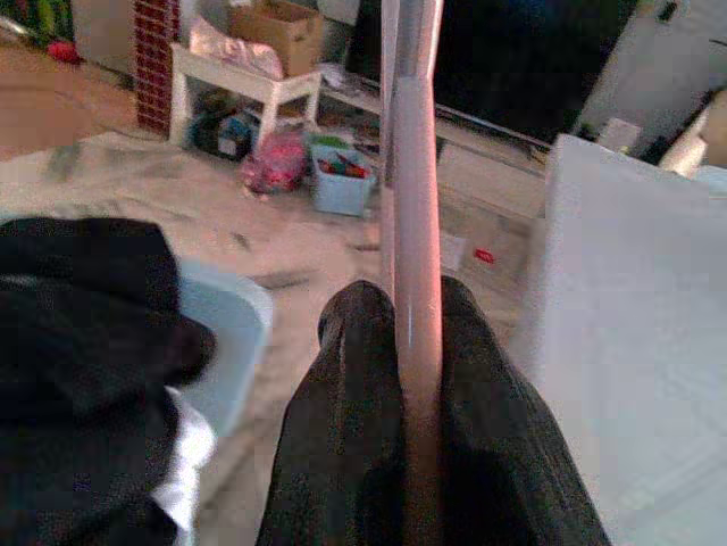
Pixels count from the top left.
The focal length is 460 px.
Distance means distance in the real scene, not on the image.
Measured point to point, pixel (410, 340) and pixel (59, 372) are 23.3 cm apart.
Relative to the camera, pixel (410, 340) sits at a depth of 6.7 cm.
In this image, the depth of pixel (59, 372) is roughly 23.2 cm.
The Euclidean distance from pixel (427, 137) to pixel (168, 425) measures 26.0 cm.
From the viewpoint of this photo, pixel (168, 425) is 27.7 cm away.
A string stretched from pixel (431, 370) to pixel (419, 331) would measure 0.6 cm.
Looking through the camera, pixel (165, 425) is about 27.4 cm away.
